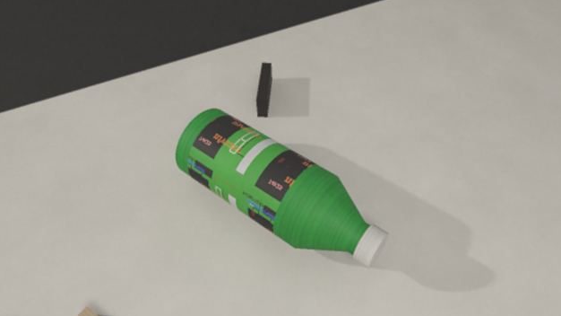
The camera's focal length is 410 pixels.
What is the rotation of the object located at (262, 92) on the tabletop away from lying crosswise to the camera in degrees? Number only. 86
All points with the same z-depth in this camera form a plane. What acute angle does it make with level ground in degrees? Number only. 40
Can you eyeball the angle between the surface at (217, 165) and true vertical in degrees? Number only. 42
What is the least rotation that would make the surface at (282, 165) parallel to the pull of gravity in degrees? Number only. 89
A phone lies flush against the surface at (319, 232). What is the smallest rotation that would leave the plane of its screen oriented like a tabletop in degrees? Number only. 63
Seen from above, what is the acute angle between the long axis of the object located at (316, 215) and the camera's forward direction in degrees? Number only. 51
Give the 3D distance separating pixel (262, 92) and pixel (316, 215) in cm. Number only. 18.0
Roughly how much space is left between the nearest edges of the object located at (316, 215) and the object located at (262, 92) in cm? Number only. 4.6
